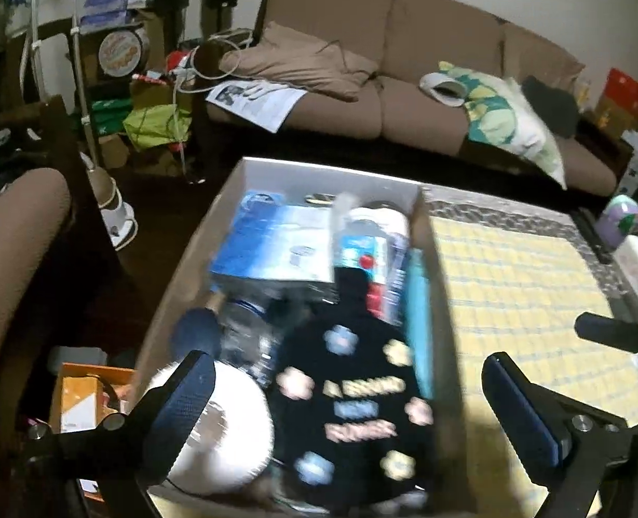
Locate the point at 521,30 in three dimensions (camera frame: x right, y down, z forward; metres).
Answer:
(1.040, -1.235, 1.125)

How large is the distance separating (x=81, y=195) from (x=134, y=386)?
70.4cm

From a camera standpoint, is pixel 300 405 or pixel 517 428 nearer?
pixel 517 428

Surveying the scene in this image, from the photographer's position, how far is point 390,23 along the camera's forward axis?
46.76 inches

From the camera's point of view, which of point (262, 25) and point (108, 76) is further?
point (262, 25)

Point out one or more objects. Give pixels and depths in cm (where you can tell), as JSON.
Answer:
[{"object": "clear bottle", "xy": [367, 248]}, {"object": "black flowered pouch", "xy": [350, 394], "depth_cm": 21.5}, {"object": "teal tube", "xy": [421, 311], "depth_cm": 30.7}, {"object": "cardboard box", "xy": [324, 171], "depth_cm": 41.9}, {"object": "yellow checked cloth", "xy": [517, 281], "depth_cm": 46.2}, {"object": "brown sofa", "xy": [402, 57], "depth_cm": 126.7}]

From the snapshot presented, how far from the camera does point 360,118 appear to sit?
97.4 cm

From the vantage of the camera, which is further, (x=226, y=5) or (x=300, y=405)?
(x=226, y=5)

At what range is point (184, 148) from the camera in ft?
3.786

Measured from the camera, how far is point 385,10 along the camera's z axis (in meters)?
1.154

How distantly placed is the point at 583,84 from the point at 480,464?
2.253m

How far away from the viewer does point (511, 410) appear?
2.99 inches

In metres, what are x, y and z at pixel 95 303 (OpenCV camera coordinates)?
(-0.678, 0.131, 0.792)

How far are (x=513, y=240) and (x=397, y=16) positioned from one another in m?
1.284

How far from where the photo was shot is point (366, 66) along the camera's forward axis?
1124mm

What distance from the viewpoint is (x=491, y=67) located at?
124.0cm

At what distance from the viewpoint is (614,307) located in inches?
17.25

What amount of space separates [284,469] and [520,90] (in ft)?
5.495
